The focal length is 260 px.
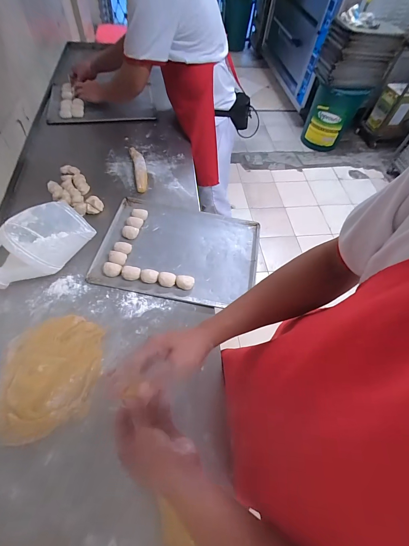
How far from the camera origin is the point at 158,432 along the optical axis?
364 millimetres

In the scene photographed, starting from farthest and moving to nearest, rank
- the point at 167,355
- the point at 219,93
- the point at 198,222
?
the point at 219,93
the point at 198,222
the point at 167,355

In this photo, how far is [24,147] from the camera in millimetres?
1002

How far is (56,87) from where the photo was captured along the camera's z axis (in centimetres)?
127.9

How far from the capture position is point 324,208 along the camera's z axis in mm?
2213

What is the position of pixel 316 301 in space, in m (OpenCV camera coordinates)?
(0.184, 0.046, 0.432)

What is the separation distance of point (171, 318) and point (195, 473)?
1.222 ft

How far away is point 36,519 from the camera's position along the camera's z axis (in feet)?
1.509

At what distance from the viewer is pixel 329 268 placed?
423 millimetres

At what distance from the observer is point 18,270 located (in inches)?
25.25

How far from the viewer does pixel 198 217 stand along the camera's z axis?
2.845 ft

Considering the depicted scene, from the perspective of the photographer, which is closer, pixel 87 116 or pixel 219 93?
pixel 219 93

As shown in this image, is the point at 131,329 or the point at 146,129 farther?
the point at 146,129

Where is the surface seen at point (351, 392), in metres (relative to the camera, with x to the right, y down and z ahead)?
(0.116, 0.095, 0.207)

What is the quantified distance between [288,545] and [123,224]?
2.562 ft

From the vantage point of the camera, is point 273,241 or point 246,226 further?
point 273,241

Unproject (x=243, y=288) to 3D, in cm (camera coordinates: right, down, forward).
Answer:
(11.0, 4.2, 73.1)

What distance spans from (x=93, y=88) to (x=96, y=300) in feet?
3.257

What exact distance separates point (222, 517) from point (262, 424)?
119 millimetres

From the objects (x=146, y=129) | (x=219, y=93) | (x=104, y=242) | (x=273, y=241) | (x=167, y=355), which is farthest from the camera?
(x=273, y=241)

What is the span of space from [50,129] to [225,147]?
747mm

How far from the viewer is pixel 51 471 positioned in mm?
496

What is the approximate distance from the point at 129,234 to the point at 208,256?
9.68 inches
